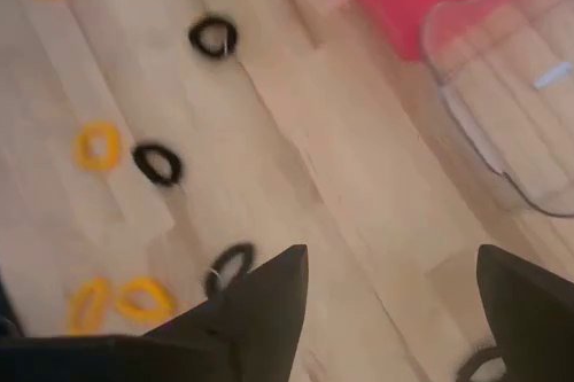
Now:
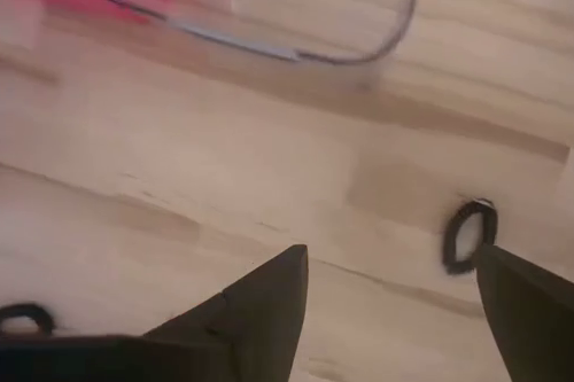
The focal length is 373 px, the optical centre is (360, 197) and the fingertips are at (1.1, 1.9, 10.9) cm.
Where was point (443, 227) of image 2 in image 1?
[478, 348]
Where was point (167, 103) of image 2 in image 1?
[371, 115]
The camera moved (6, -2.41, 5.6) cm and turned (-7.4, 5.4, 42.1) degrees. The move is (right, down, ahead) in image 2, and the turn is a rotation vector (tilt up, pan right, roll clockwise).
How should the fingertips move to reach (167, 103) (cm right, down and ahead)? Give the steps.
Match in image 1: (371, 115)
Lens distortion: small
Corrected for the turn = (371, 115) rotated by (7.4, -5.4, -42.1) degrees = (261, 93)
Parallax in x = 261 - 167 = 94 px
Pixels from centre = 261 - 360 = -99 px
Depth = (focal length × move right - pixels from centre × move ahead) / parallax = (373 × 6 - (-99) × 5.6) / 94 = (2238 - (-554.4)) / 94 = 2792.4 / 94 = 29.7 cm
Right of the camera ≈ -15.6 cm
Down from the camera ≈ -7.5 cm
From the fingertips = (right, down, depth) - fingertips = (-15.6, -7.5, 29.7) - (1.1, 1.9, 10.9) = (-16.7, -9.4, 18.8) cm
Between the fingers? no
